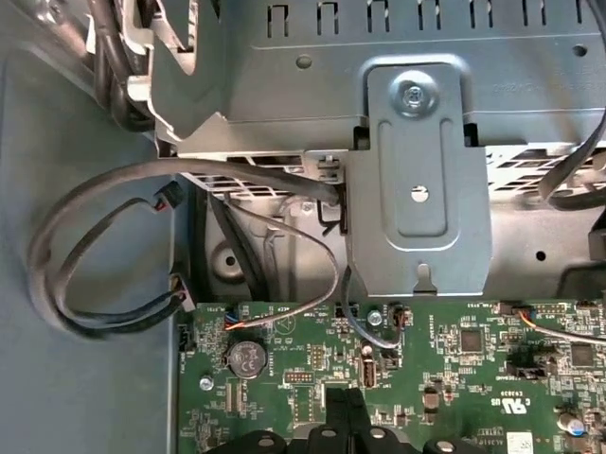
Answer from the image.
the surface at x=439, y=51/the surface at x=152, y=165 farther from lens: the surface at x=439, y=51
less depth (the surface at x=323, y=217 vs the grey drive cage @ x=426, y=189): the grey drive cage @ x=426, y=189
the surface at x=81, y=246 distance from viewpoint: 11.3 cm
the surface at x=65, y=259 depth value: 11.5 cm
depth at the surface at x=434, y=92: 13.4 cm
estimated depth of the surface at x=222, y=153: 13.8 cm
